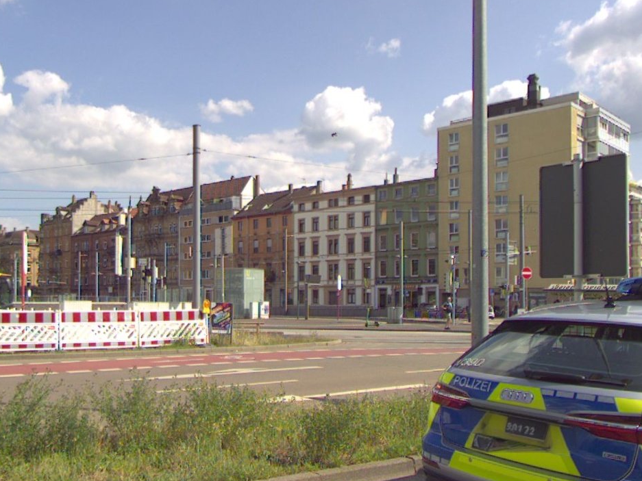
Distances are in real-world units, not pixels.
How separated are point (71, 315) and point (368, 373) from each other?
7.83 m

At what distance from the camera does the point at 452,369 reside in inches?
171

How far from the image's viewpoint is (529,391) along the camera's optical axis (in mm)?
3898

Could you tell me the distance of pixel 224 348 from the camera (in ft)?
58.6

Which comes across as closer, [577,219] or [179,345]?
[577,219]

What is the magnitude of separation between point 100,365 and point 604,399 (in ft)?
36.2

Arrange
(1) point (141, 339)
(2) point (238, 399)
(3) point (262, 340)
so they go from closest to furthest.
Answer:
1. (2) point (238, 399)
2. (1) point (141, 339)
3. (3) point (262, 340)

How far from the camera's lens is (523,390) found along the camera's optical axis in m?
3.92

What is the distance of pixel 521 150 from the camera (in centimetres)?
8359

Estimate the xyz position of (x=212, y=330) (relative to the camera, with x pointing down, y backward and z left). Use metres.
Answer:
(2.58, -19.85, 3.29)

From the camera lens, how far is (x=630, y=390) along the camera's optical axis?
3658 mm

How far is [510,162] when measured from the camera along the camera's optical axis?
8411 cm

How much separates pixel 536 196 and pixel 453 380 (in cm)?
701

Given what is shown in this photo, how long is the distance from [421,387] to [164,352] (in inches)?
493

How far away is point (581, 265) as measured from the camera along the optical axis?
10172 millimetres

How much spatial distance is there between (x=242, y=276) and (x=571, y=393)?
54.0m

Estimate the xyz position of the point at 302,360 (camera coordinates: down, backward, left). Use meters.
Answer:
(2.55, -14.87, 0.45)

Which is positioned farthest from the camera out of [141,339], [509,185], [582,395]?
[509,185]

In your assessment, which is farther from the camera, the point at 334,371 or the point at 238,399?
the point at 334,371

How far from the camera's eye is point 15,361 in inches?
515

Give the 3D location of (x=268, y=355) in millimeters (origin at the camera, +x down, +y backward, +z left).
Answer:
(2630, -15915, 1278)

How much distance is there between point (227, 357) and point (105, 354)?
2.85 m
